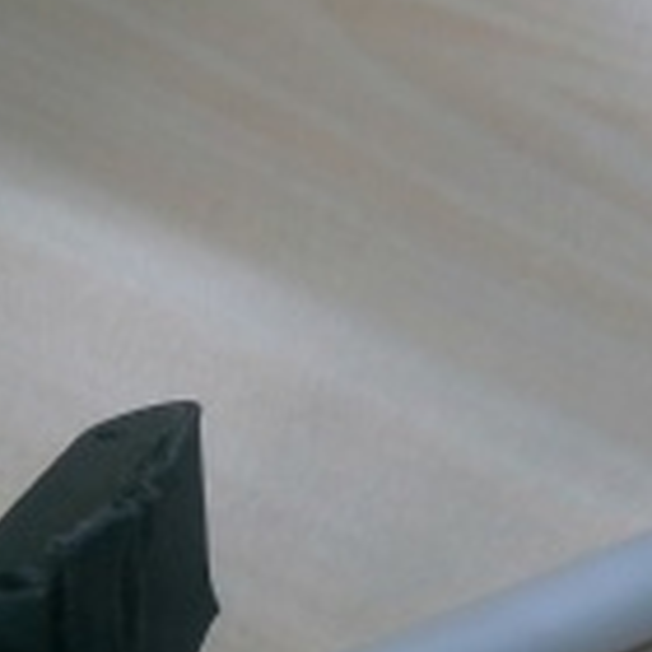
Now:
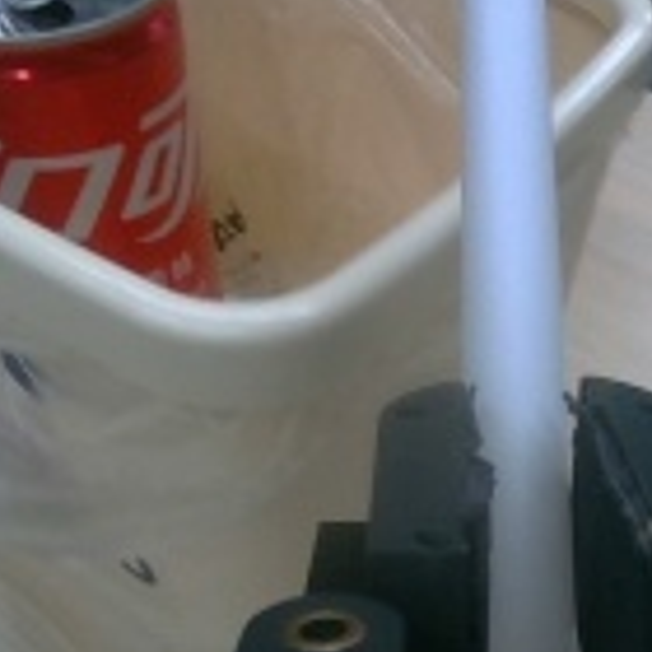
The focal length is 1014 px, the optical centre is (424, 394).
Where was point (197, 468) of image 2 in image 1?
out of view
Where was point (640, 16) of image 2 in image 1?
out of view
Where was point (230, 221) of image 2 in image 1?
out of view
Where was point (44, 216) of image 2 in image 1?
out of view
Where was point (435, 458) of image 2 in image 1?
on the gripper
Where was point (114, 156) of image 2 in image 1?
out of view
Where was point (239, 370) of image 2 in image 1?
out of view
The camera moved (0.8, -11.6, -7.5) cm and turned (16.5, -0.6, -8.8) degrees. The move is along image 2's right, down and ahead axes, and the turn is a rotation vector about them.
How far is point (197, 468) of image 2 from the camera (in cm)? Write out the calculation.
Match in image 1: out of view, so can't triangulate
Depth by eye ≈ 17.9 cm
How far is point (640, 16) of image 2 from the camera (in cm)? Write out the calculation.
Match in image 1: out of view, so can't triangulate
Depth by eye ≈ 22.8 cm
